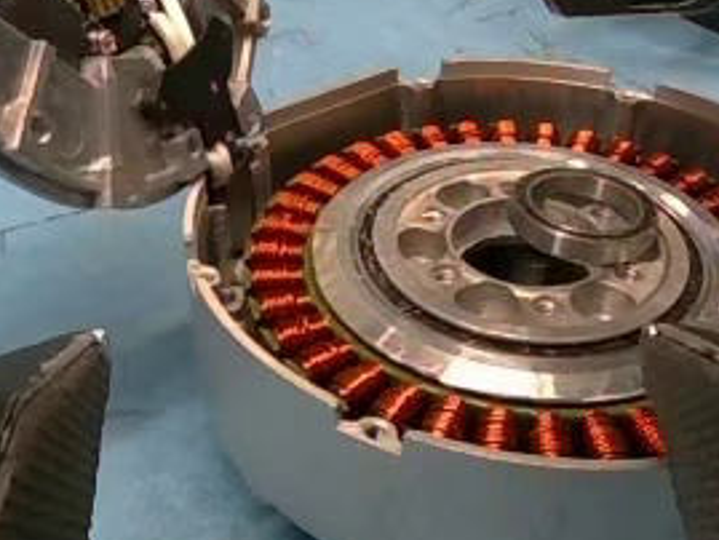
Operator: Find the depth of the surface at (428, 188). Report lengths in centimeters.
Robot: Depth: 15.8 cm.
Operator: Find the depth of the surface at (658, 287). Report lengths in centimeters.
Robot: Depth: 14.0 cm.
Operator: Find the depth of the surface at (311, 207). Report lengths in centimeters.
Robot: Depth: 15.6 cm.
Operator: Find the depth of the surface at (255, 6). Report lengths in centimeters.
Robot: Depth: 16.5 cm.
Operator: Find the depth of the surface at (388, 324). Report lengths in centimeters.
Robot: Depth: 13.3 cm.
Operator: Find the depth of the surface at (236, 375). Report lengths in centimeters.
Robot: Depth: 12.4 cm.
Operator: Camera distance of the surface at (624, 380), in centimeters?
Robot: About 12.6 cm.
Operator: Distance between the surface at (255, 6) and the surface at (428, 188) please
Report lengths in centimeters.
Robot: approx 4.0 cm
